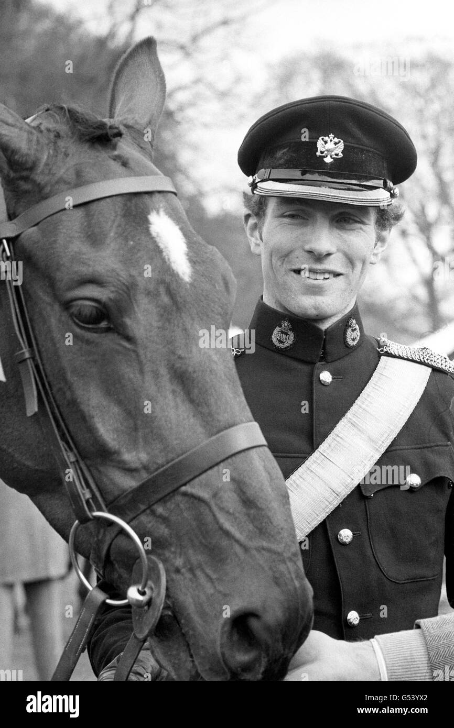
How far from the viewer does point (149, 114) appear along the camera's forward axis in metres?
3.21

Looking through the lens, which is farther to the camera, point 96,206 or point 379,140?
point 379,140

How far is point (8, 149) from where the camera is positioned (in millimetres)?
2549

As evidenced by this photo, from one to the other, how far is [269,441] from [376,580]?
584 millimetres

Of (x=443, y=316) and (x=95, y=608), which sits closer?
(x=95, y=608)

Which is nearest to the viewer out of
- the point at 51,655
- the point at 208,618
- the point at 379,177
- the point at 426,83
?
the point at 208,618

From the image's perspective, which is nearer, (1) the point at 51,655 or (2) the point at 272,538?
(2) the point at 272,538

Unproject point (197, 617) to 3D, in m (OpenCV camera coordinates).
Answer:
(-0.07, 0.65, 2.28)

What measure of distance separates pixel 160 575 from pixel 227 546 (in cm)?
20

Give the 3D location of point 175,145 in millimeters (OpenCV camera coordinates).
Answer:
(-806, -3441, 14023)

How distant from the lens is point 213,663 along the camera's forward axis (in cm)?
224

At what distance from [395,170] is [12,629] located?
4608 mm

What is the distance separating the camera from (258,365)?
3283mm

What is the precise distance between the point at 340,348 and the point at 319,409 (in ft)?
0.85

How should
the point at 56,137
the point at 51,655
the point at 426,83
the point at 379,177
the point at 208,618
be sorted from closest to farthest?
the point at 208,618
the point at 56,137
the point at 379,177
the point at 51,655
the point at 426,83

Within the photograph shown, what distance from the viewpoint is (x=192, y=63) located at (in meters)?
13.7

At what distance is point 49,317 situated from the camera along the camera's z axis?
8.19 ft

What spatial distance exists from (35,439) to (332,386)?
3.57 ft

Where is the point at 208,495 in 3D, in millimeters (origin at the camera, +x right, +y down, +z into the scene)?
(-48, 343, 2312)

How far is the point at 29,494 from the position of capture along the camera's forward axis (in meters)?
2.84

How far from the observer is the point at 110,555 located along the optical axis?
8.04 ft

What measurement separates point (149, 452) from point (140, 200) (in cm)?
73

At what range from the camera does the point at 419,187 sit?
1510 centimetres
